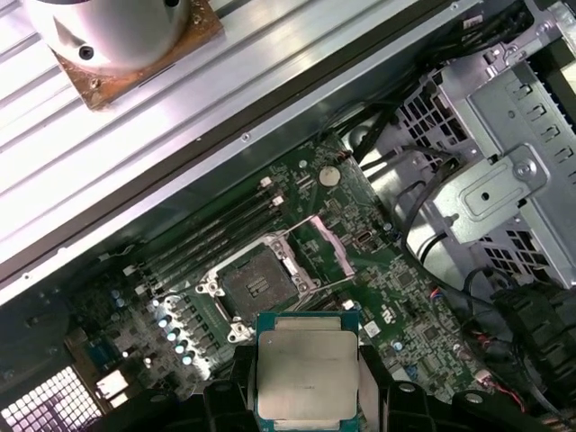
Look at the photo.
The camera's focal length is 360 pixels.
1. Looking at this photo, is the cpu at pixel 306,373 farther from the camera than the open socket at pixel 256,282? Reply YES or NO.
NO.
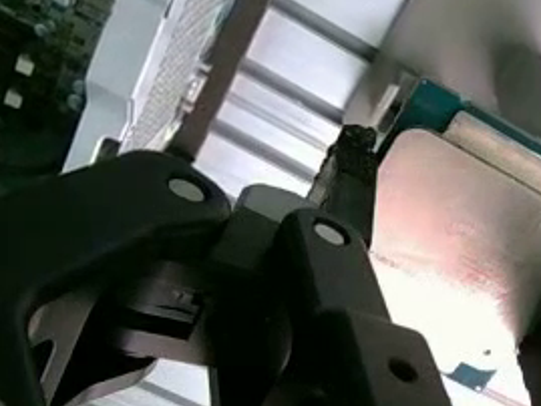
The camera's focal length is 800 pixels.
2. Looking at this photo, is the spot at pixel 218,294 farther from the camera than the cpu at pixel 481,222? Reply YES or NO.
NO.
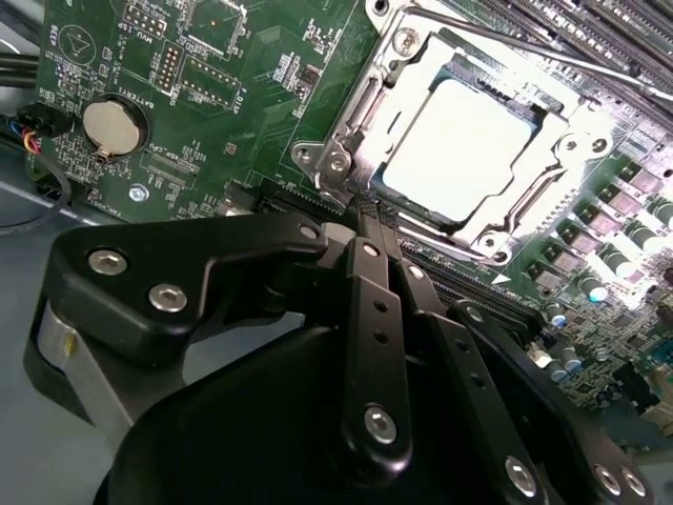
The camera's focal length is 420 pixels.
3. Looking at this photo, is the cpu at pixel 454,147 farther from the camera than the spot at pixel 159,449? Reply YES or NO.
YES.
